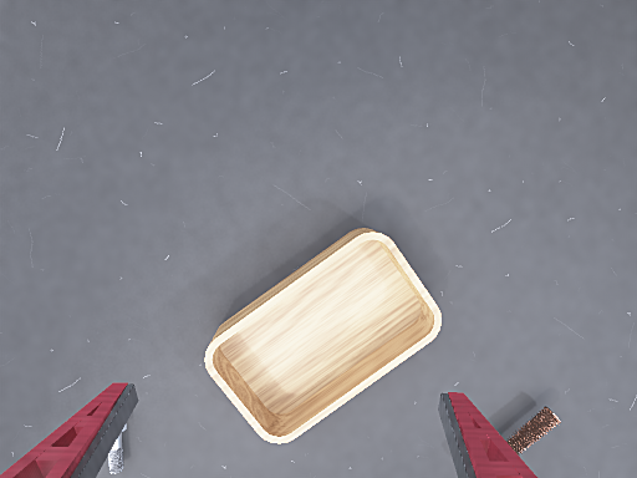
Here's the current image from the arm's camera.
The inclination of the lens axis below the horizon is 82°.
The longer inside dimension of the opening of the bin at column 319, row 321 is 11.3 cm.
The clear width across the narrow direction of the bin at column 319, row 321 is 6.4 cm.
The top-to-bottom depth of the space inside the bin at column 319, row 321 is 2.2 cm.
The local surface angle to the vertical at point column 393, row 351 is 1°.
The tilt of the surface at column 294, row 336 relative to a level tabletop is 0°.
